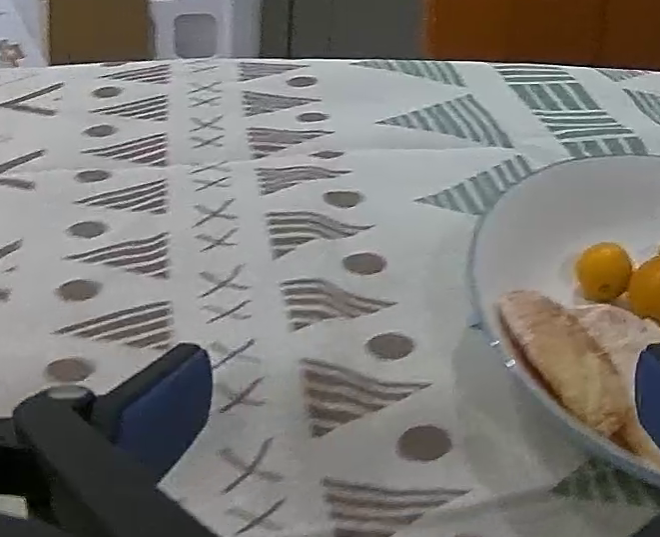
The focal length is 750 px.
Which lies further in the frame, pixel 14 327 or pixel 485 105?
pixel 485 105

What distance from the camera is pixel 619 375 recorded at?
24.9 cm

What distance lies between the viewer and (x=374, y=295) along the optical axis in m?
0.31

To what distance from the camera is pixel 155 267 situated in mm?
321

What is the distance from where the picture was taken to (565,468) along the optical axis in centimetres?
24.6

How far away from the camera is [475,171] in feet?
1.27

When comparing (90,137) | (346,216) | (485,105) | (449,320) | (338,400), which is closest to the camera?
(338,400)

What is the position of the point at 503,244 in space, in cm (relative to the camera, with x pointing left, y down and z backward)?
(-7.1, -0.9, -29.8)

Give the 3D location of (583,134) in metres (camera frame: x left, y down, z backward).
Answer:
(-0.152, -0.080, -0.425)

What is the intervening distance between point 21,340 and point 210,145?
0.553 feet

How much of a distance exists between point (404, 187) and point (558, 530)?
197 mm

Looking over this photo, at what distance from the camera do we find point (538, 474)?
0.24 m

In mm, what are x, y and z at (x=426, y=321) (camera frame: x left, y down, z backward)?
(-39, 22, -302)

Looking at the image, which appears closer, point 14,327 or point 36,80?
point 14,327

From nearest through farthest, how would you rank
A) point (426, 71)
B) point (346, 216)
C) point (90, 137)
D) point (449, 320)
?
point (449, 320) < point (346, 216) < point (90, 137) < point (426, 71)

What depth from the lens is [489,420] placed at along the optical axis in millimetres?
264

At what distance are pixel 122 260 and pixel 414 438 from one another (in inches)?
5.98

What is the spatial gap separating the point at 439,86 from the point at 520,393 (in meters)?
0.26

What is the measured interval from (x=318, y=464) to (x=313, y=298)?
3.09 inches

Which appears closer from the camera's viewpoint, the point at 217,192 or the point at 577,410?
the point at 577,410

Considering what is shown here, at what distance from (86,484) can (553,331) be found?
20.7cm

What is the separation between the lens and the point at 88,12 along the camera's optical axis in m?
1.55

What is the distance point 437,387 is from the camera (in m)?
0.27
